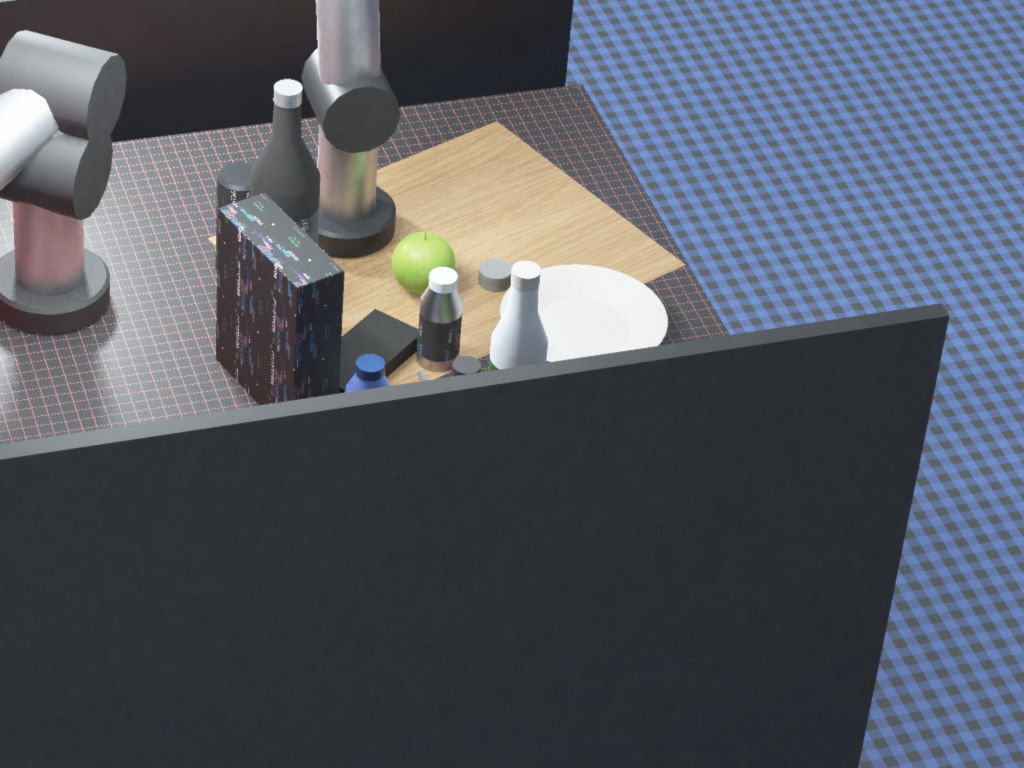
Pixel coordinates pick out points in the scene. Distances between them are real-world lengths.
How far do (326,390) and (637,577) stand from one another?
444 millimetres

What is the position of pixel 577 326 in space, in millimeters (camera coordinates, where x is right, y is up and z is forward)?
(74, 65, 3552)

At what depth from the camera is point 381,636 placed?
10.019 feet

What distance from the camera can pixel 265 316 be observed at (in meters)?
3.327

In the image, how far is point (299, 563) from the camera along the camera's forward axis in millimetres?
2957

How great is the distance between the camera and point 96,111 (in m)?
3.359

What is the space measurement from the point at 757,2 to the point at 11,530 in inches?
106.40

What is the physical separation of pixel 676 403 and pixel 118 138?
1144 mm

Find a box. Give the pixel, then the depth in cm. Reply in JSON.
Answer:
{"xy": [276, 305], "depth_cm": 329.6}

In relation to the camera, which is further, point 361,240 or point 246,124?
point 246,124

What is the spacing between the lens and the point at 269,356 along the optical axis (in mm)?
3351

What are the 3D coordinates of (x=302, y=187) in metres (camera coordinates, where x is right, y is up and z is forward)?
(-0.226, 0.212, 3.401)

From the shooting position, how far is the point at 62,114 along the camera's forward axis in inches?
131.70

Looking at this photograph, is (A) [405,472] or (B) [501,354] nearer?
(A) [405,472]

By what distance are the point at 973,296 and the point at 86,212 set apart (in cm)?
170.8

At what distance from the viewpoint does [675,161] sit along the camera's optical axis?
4.890 meters

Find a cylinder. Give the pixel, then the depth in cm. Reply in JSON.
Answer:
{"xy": [495, 274], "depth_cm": 359.0}

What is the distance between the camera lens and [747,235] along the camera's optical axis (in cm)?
475.4

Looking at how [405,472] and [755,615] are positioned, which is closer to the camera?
[405,472]
